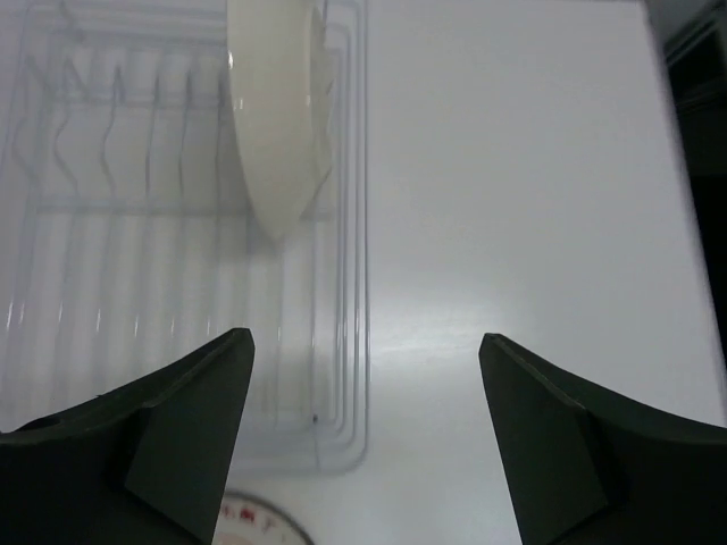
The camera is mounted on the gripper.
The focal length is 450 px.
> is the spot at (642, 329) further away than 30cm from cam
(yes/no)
Yes
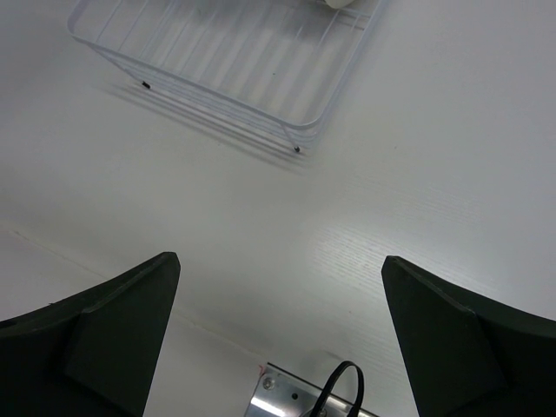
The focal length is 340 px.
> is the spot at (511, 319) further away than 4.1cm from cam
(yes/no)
Yes
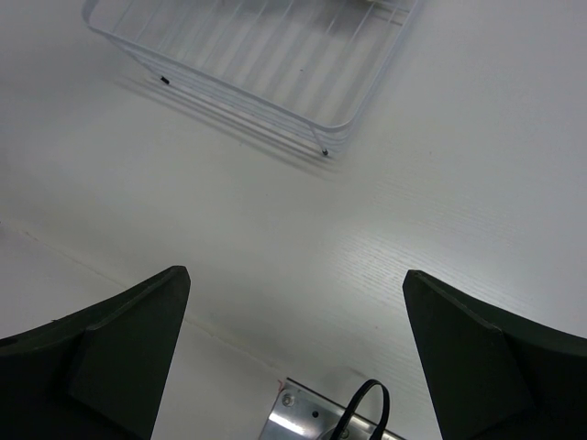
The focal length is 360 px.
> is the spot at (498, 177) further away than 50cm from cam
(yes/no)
No
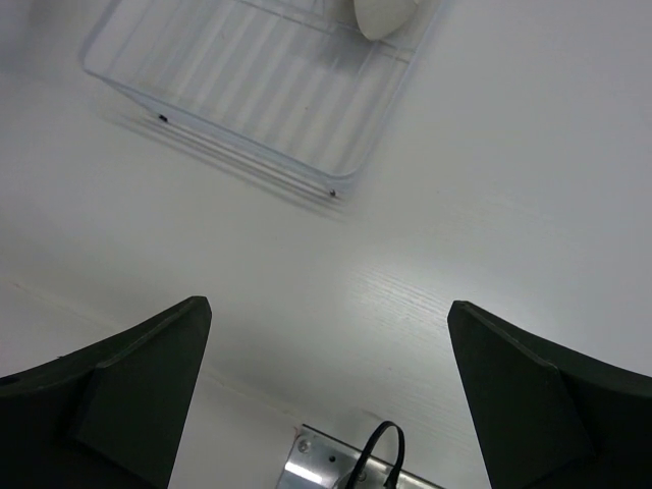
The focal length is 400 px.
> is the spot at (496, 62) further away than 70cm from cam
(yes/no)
No
